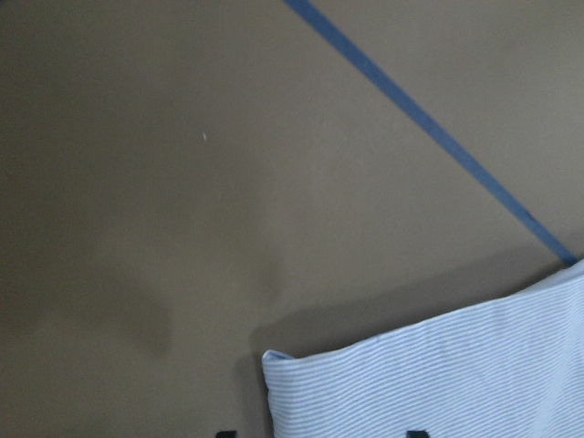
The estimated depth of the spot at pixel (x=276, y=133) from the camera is 0.203 meters.
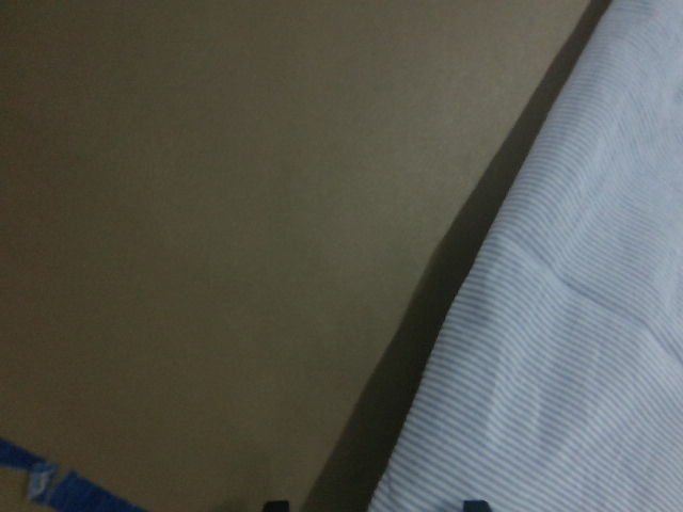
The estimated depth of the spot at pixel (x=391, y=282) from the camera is 0.175 meters.
